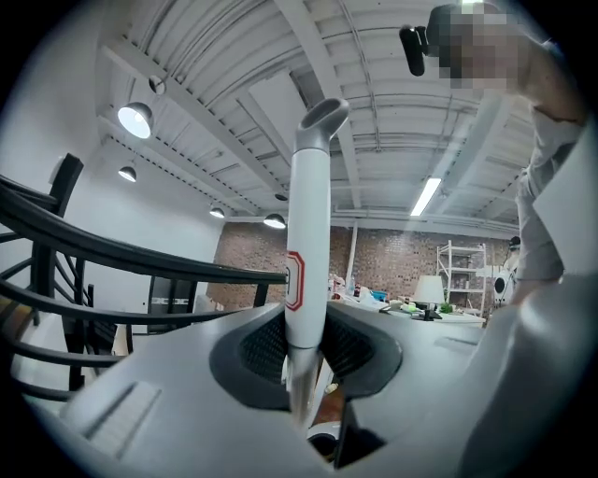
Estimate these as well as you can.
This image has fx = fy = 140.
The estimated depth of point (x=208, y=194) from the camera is 199.1 in.
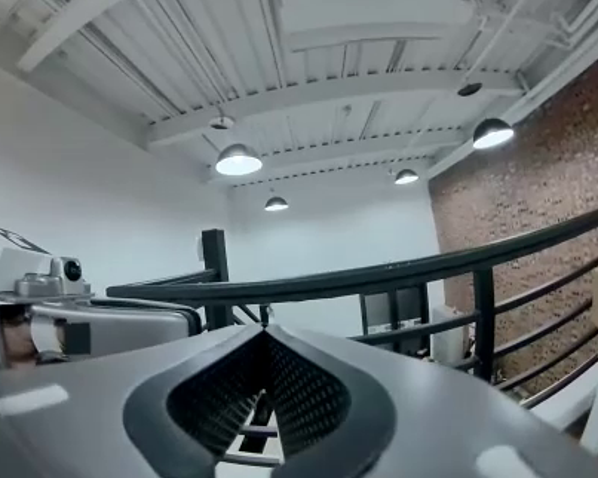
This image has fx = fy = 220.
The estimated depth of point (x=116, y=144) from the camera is 79.7 in.
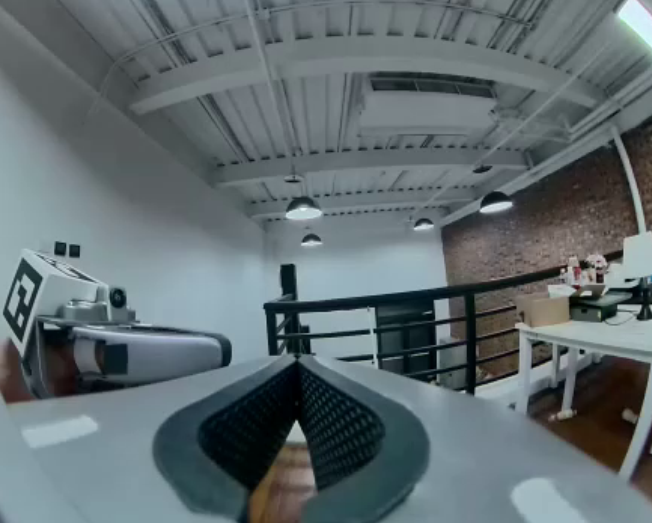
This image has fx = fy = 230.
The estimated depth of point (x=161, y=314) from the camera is 81.2 in.
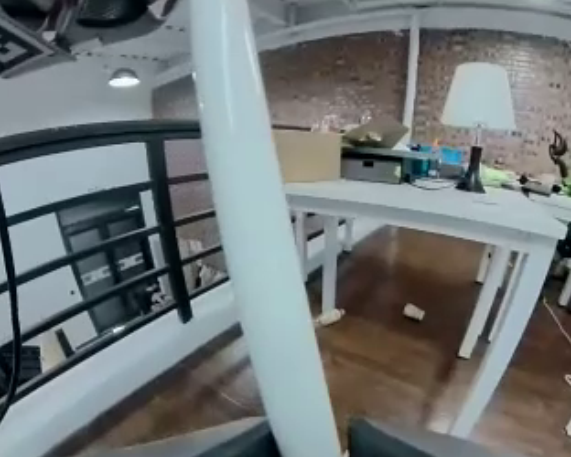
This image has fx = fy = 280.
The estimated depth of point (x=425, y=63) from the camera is 114.6 in.
